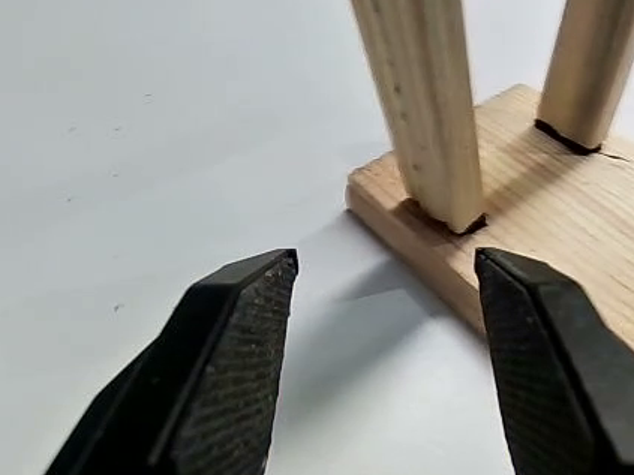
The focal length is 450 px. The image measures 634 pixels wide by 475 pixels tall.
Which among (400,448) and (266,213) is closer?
(400,448)

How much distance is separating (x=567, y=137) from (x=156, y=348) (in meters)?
0.234

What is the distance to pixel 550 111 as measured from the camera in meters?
0.229

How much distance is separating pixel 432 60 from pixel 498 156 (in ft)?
0.363

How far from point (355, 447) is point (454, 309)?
73 mm

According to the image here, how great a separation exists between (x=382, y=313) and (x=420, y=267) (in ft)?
0.094

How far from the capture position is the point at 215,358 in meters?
0.065

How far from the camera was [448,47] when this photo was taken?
5.28 inches

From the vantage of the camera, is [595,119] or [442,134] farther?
[595,119]

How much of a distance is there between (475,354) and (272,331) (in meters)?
0.132

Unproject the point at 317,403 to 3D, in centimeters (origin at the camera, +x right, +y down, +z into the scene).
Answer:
(0.1, 6.7, 18.7)

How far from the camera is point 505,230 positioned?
197mm

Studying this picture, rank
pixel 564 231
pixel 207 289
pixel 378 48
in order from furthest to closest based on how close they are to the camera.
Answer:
pixel 564 231, pixel 378 48, pixel 207 289

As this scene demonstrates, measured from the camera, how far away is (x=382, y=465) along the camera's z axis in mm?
169

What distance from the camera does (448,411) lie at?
17.8 centimetres

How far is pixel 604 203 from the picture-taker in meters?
0.202

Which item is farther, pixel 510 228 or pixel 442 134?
pixel 510 228

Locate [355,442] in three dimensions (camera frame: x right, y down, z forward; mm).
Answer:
(15, 79, 175)

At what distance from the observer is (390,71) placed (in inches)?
6.05

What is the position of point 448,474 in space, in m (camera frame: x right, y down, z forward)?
(0.049, 0.087, 0.164)

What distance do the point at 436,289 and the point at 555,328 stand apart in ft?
0.494

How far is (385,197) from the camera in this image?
8.65 inches

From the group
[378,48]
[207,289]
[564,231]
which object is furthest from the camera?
[564,231]
